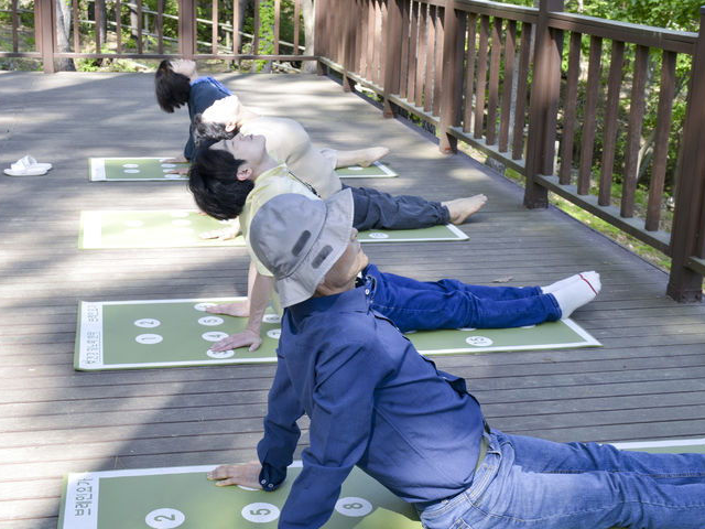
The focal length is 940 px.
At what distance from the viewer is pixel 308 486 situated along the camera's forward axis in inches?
71.2

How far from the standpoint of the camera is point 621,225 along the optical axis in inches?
163

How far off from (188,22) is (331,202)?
7.57 m

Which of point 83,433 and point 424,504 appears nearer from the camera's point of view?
point 424,504

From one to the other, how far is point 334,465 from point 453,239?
278 cm

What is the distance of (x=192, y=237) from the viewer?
436cm

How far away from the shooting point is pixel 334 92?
8.76 m

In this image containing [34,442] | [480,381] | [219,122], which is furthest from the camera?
[219,122]

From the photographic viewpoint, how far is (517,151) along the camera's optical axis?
5.21 metres

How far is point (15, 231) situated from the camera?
4377mm

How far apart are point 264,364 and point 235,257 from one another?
115 cm

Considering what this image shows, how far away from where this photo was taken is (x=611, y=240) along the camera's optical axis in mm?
4600

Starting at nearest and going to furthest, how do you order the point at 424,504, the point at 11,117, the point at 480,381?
the point at 424,504 → the point at 480,381 → the point at 11,117

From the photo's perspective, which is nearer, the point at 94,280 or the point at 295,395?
the point at 295,395

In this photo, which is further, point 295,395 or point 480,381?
point 480,381

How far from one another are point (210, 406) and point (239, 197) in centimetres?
62

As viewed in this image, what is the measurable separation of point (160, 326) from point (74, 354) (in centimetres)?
36

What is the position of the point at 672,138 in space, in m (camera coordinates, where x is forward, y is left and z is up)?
(20.90, -7.06, 2.78)

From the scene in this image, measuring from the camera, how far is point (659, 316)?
3642 mm

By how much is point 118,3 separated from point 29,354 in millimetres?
6740

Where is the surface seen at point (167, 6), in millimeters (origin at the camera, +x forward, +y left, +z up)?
(27162, 5332, 7465)

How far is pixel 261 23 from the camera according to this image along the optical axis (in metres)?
14.3

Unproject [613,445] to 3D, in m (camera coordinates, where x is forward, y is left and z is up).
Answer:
(2.41, -0.66, -0.46)
